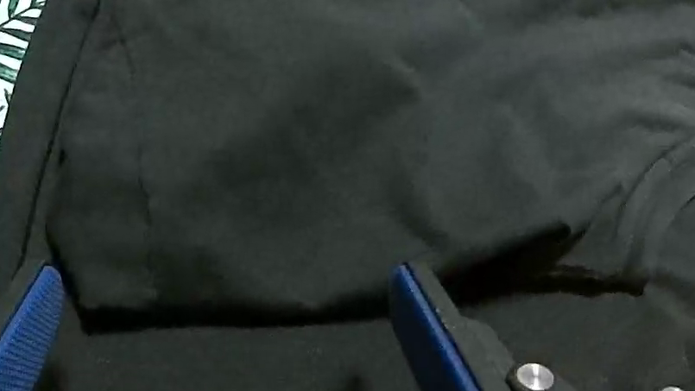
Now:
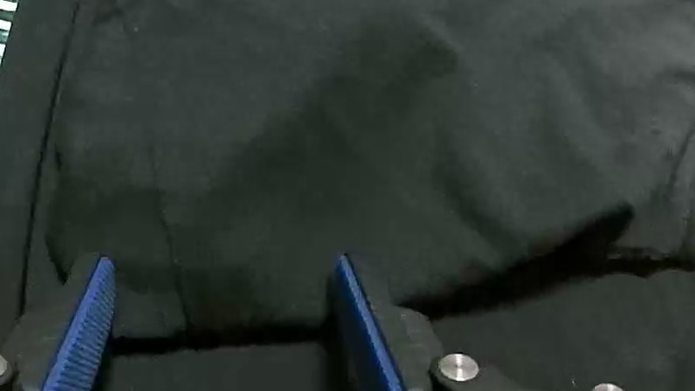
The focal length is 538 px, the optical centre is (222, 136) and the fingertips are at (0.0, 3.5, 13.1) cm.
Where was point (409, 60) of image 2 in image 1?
[372, 95]
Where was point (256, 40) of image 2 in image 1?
[240, 69]
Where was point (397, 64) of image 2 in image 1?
[360, 97]
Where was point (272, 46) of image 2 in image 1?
[250, 76]
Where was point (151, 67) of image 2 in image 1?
[145, 87]
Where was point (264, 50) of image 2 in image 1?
[246, 78]
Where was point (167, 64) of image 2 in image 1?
[159, 85]
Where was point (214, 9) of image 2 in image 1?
[203, 43]
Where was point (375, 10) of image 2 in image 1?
[346, 51]
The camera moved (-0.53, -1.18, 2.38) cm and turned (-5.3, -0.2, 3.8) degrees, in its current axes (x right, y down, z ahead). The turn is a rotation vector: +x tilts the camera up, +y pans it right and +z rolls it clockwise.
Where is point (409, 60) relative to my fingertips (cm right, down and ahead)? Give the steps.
In image 1: (372, 95)
Lens distortion: too large to triangulate
Estimated depth: about 14.3 cm
Right of the camera: about 5.2 cm
Down from the camera: about -2.1 cm
Offset = (right, down, depth) - fingertips = (5.2, -2.1, 14.3) - (0.0, 3.5, 13.1) = (5.2, -5.6, 1.2) cm
Between the fingers? no
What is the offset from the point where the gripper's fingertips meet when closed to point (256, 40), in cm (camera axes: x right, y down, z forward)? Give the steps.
In image 1: (240, 69)
Lens distortion: small
Corrected for the turn = (240, 69) rotated by (5.3, 0.2, -3.8) degrees = (236, 17)
Parallax in y = 17 - 40 = -23 px
Pixels from centre = 17 - 136 = -119 px
Depth = (focal length * move down - pixels from centre * move ahead) / parallax = (538 * (-1.18) - (-119) * 2.38) / (-23) = (-634.84 - (-283.22)) / (-23) = -351.62 / (-23) = 15.3 cm
Right of the camera = (x - centre x) * depth / focal length = (256 - 222) * 15.3 / 538 = 1.0 cm
Down from the camera = (y - centre y) * depth / focal length = (40 - 136) * 15.3 / 538 = -2.7 cm
Offset = (right, down, depth) - fingertips = (1.0, -2.7, 15.3) - (0.0, 3.5, 13.1) = (1.0, -6.2, 2.2) cm
Between the fingers? no
